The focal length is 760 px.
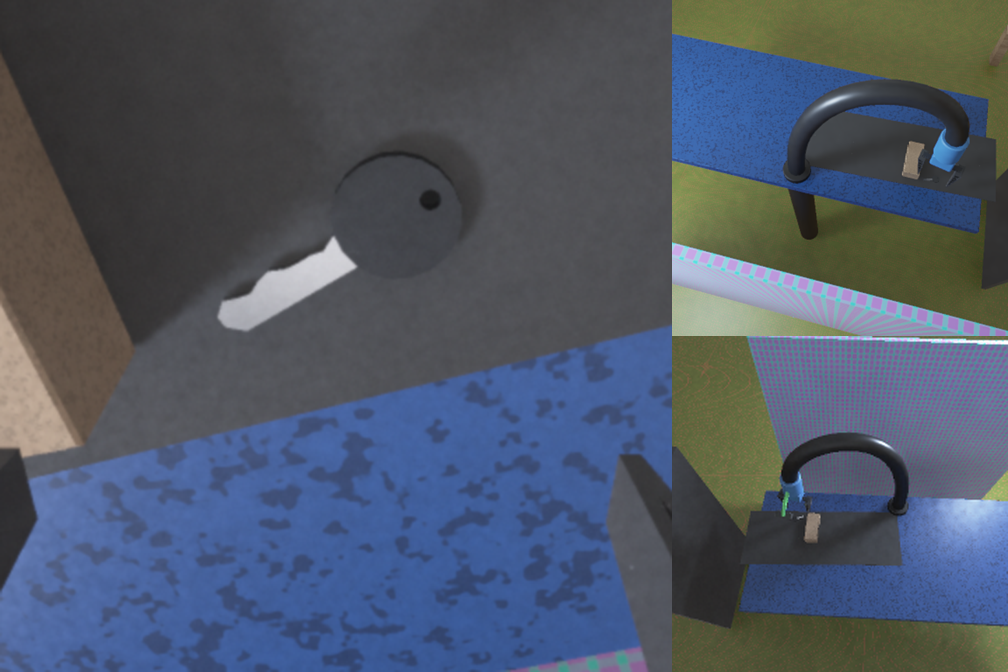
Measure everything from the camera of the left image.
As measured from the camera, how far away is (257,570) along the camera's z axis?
0.632 ft

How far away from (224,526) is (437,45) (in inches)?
4.72

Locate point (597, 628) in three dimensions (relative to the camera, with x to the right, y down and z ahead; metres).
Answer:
(0.070, 0.079, 0.200)

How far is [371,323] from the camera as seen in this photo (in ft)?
0.506

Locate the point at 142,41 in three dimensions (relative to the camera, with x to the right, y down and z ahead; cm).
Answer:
(-3.2, -4.9, 12.9)

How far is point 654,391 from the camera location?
0.161 m

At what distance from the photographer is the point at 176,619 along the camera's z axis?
0.202 m

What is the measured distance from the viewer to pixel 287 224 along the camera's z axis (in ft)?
0.473

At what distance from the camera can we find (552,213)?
14.0cm

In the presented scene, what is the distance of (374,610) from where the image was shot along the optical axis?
19.9 cm

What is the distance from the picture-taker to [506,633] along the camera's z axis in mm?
201

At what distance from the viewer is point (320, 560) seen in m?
0.190

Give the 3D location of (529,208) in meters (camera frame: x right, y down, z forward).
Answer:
(0.037, -0.024, 0.140)
